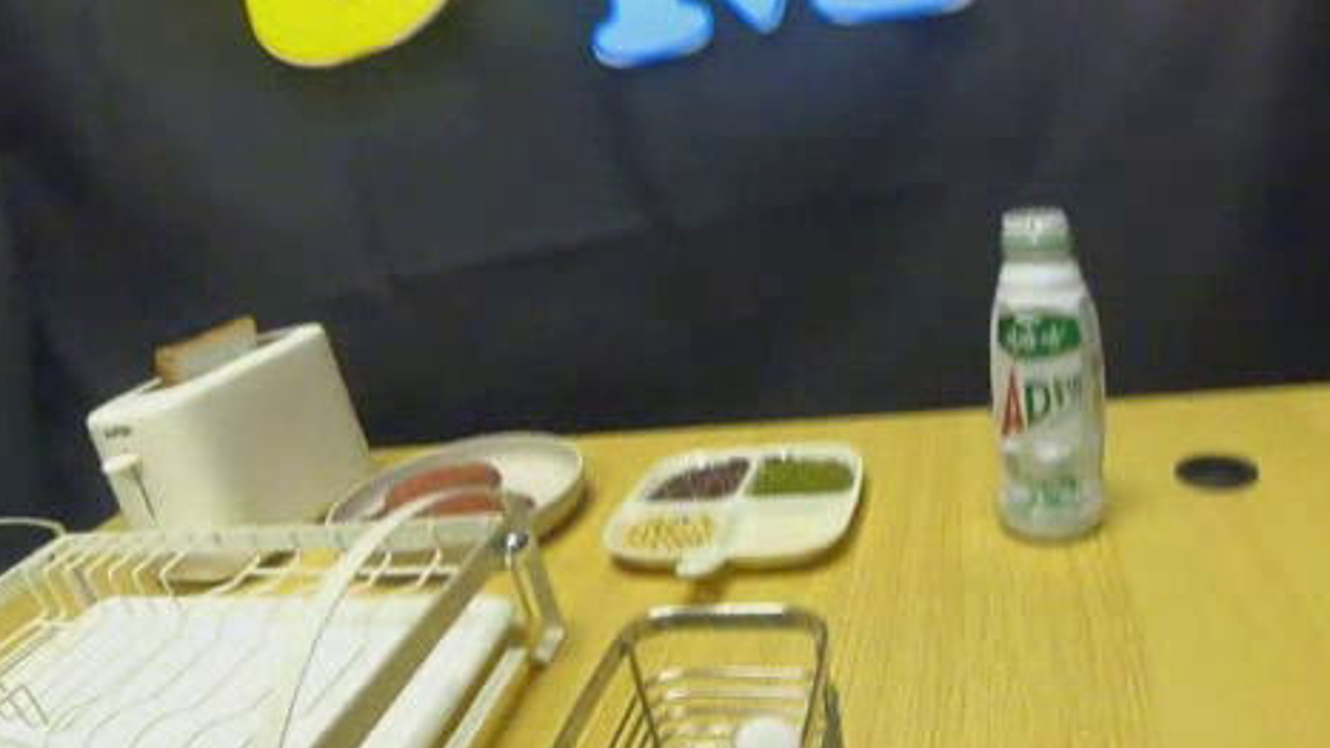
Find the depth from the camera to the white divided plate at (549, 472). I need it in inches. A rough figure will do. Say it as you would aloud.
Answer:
Twenty-seven inches.
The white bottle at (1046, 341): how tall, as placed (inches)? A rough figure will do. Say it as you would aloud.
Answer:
Eight inches.
